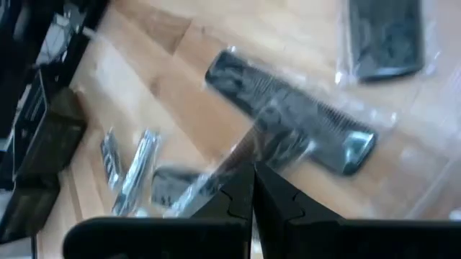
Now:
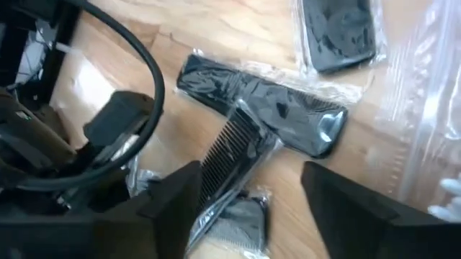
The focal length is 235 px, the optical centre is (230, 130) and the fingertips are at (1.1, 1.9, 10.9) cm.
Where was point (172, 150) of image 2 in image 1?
[195, 143]
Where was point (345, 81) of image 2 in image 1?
[387, 90]
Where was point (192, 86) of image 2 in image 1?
[221, 84]
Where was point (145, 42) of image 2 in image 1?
[175, 35]
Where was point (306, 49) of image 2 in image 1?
[349, 55]
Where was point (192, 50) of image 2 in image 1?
[226, 46]
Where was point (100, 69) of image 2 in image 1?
[126, 57]
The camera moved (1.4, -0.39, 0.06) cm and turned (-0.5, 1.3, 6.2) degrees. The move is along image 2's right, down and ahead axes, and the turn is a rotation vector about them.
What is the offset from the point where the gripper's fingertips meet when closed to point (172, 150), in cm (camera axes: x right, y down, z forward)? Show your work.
Same point in image 1: (195, 143)
Lens distortion: small
Without the rotation = (195, 143) rotated by (0.5, -1.3, -6.2) degrees = (191, 145)
Disparity in x = 191 − 172 = 19 px
Pixels from centre = 191 − 230 = -39 px
Depth = (focal length × move right − pixels from centre × move ahead) / disparity = (235 × 1.4 − (-39) × 0.06) / 19 = (329 − (-2.34)) / 19 = 331.34 / 19 = 17.4 cm
Right of the camera = (x − centre x) × depth / focal length = (172 − 230) × 17.4 / 235 = -4.3 cm
Down from the camera = (y − centre y) × depth / focal length = (150 − 130) × 17.4 / 235 = 1.5 cm
Offset = (right, down, depth) − fingertips = (-4.3, 1.5, 17.4) − (1.1, 1.9, 10.9) = (-5.4, -0.4, 6.5) cm
Between the fingers? no
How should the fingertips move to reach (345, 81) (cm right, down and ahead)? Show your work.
Same point in image 1: (387, 90)
Lens distortion: small
Without the rotation = (387, 90) rotated by (0.5, -1.3, -6.2) degrees = (374, 72)
Disparity in x = 374 − 345 = 29 px
Pixels from centre = 374 − 230 = 144 px
Depth = (focal length × move right − pixels from centre × move ahead) / disparity = (235 × 1.4 − 144 × 0.06) / 29 = (329 − 8.64) / 29 = 320.36 / 29 = 11.0 cm
Right of the camera = (x − centre x) × depth / focal length = (345 − 230) × 11.0 / 235 = 5.4 cm
Down from the camera = (y − centre y) × depth / focal length = (81 − 130) × 11.0 / 235 = -2.3 cm
Offset = (right, down, depth) − fingertips = (5.4, -2.3, 11.0) − (1.1, 1.9, 10.9) = (4.3, -4.2, 0.1) cm
Between the fingers? no
